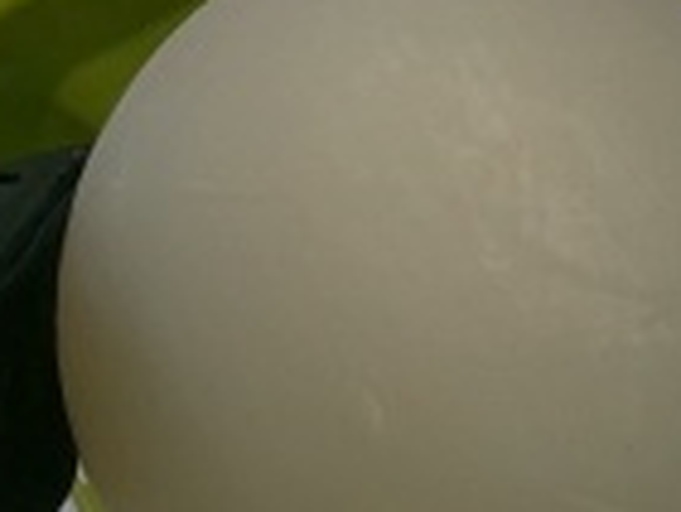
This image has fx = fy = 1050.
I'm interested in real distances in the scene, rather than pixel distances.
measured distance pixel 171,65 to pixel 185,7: 6 centimetres.
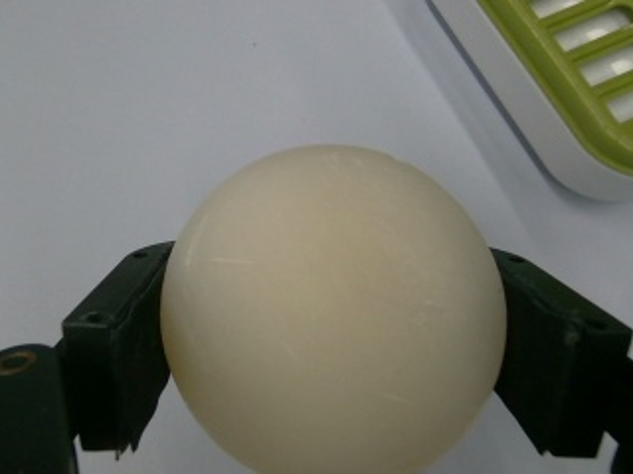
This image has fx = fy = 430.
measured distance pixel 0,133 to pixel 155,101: 7 centimetres.
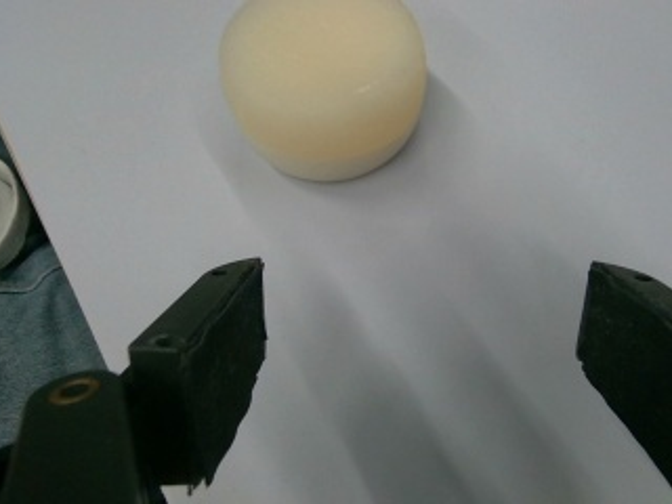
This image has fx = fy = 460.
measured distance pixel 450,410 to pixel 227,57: 12 centimetres.
